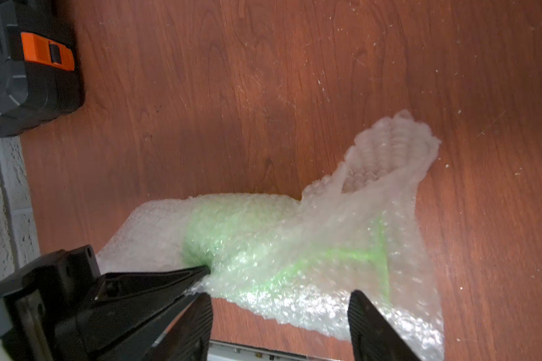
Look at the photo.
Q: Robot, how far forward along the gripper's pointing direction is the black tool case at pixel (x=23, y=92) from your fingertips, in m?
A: about 0.256 m
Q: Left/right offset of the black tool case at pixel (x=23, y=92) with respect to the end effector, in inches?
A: 13.9 in left
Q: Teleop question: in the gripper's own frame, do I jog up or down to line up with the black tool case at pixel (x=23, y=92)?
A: up
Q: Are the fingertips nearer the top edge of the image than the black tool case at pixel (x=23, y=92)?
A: no
